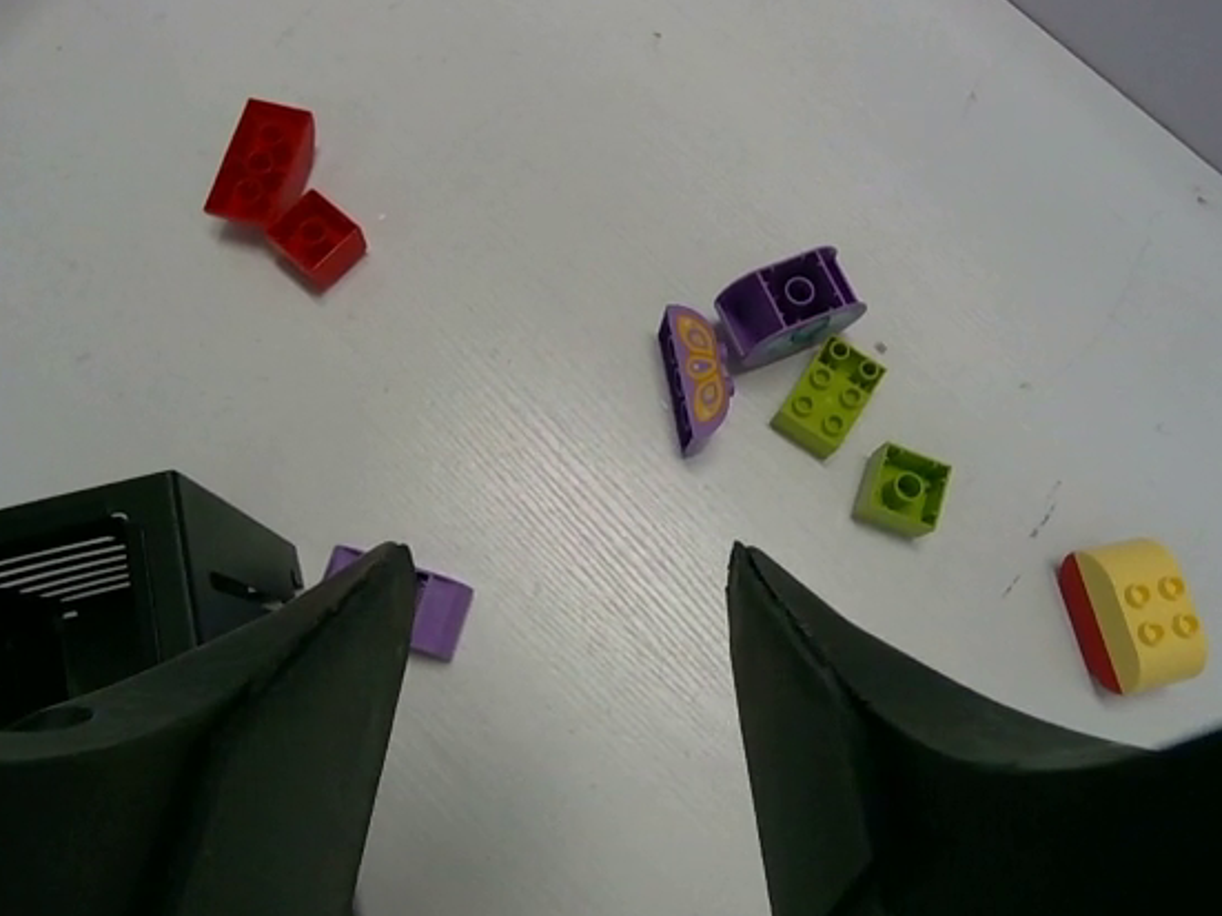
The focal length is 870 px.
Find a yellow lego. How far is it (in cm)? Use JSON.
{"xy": [1134, 588], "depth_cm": 35.9}
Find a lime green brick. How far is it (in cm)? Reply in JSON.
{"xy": [839, 380], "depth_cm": 39.9}
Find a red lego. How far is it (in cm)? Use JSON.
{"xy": [262, 178], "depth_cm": 40.6}
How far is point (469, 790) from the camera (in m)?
0.360
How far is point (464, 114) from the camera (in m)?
0.446
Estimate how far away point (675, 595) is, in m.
0.388
